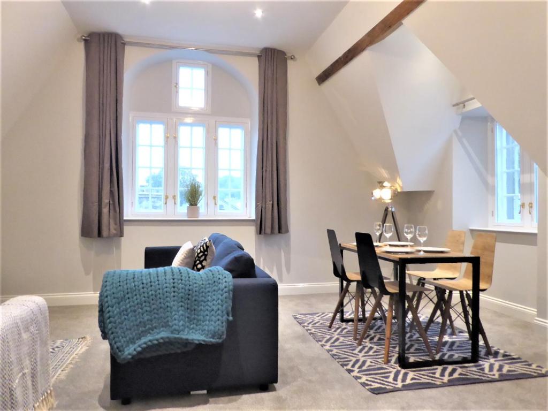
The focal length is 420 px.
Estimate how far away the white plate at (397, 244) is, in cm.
355.3
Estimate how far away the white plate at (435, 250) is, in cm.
311.3
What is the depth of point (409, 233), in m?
3.361
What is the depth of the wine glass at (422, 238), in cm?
333.4
